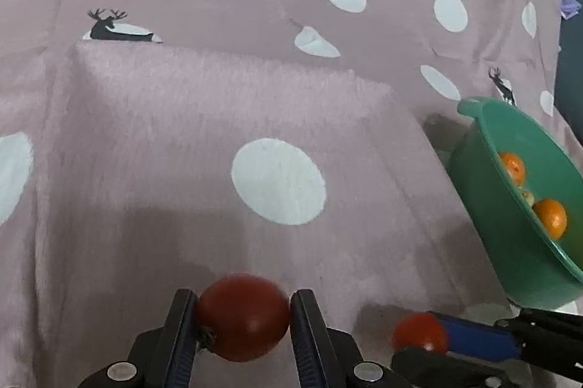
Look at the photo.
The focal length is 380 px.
**Question:** Does the width of the dark red tomato @ (x=243, y=313) exceed 6 centimetres? Return a boolean.
**Answer:** false

**Question:** What's the distance to the dark red tomato @ (x=243, y=313) from the camera position?
**Answer:** 10.6 centimetres from the camera.

